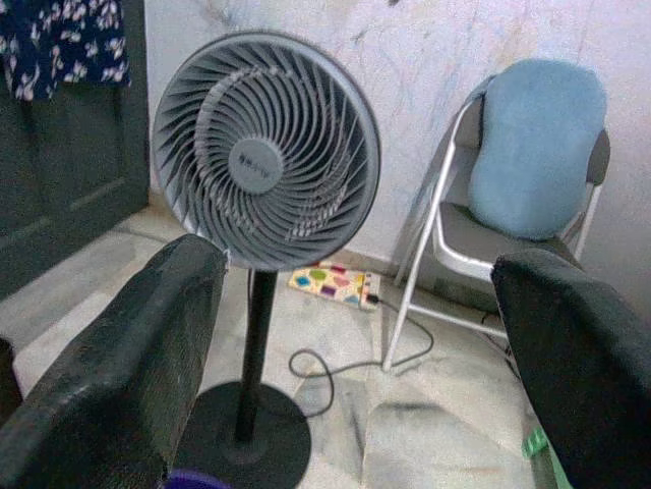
> Give me the range from the camera to pixel (x=581, y=249). Roughly is fine.
1.04 m
> Straight-line distance, pixel (x=581, y=249) to pixel (x=305, y=341)? Roughly is fine.
0.75 m
> What is the depth value of pixel (x=375, y=37)? Roughly is fine.
1.09 m
> Work out how far pixel (x=420, y=22) is from the camera's viewpoint. Roughly is fine.
1.06 m
